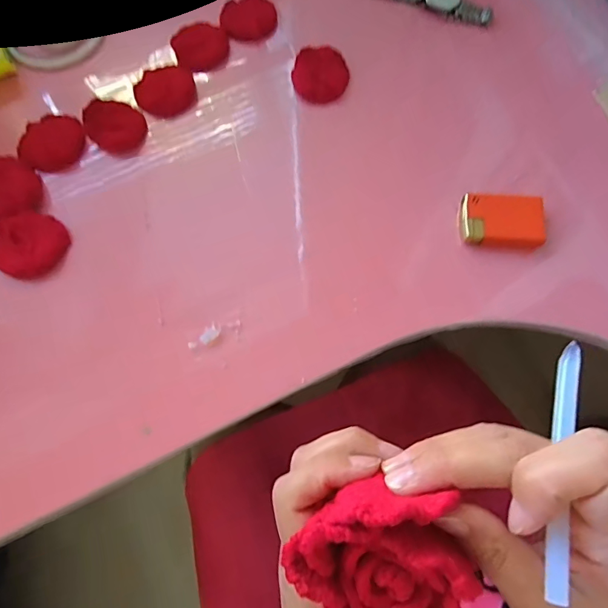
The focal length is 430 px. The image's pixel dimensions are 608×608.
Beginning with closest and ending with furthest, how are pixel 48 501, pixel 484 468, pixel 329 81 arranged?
pixel 484 468
pixel 329 81
pixel 48 501

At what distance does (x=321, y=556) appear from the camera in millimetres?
172

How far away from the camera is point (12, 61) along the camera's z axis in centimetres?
37.5

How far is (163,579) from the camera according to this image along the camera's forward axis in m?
1.072

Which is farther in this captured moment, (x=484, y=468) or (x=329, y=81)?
(x=329, y=81)

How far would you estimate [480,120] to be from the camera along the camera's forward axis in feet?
2.489

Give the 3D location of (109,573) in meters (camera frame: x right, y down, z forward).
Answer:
(-0.444, 0.616, 0.985)

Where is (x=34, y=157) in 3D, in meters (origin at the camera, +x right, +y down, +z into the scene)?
(-0.216, -0.118, 0.347)

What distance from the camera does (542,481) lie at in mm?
146

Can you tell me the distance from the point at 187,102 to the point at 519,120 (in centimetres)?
58.7

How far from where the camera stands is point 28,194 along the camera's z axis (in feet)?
1.082

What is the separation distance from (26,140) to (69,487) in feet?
1.658

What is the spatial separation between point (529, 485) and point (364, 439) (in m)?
0.072

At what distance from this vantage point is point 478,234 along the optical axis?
1.037 feet

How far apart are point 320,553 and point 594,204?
0.732 m

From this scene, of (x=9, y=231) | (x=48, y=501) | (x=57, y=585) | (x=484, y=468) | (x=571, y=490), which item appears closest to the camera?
(x=571, y=490)

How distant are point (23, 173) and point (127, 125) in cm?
8.8

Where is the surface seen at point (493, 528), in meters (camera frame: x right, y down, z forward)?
(0.072, 0.086, 0.165)

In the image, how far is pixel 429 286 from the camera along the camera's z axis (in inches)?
38.43

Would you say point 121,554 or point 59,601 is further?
point 121,554

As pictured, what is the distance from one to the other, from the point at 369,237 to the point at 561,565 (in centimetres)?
86.7

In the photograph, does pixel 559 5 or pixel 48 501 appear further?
pixel 48 501

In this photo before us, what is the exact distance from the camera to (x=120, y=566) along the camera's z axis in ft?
3.310
